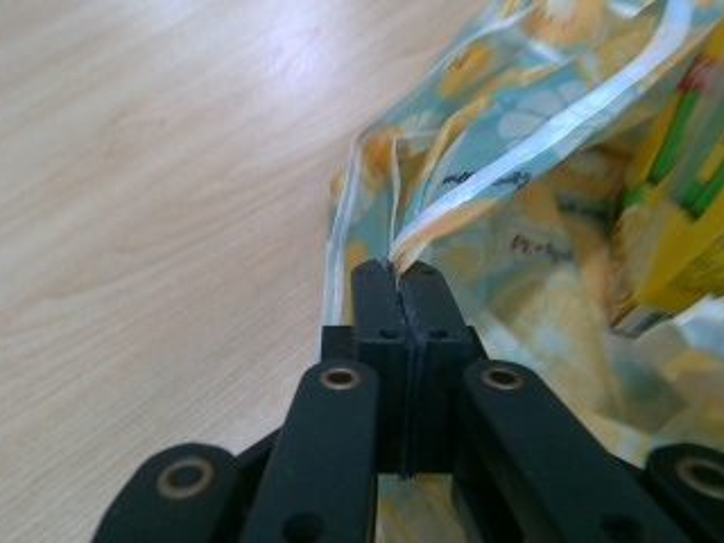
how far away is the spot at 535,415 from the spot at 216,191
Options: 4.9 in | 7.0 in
7.0 in

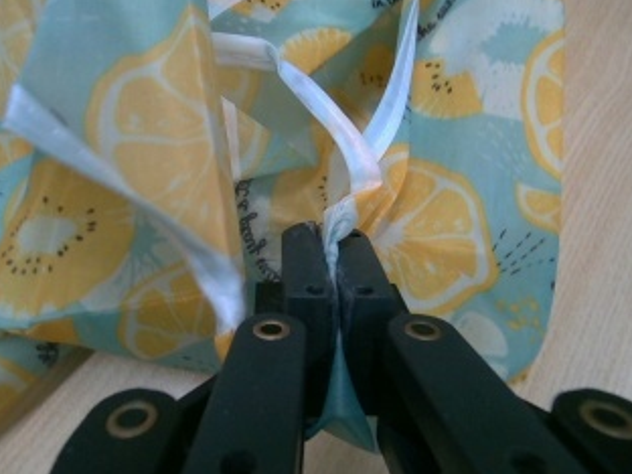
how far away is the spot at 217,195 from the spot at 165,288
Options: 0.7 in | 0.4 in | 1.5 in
1.5 in

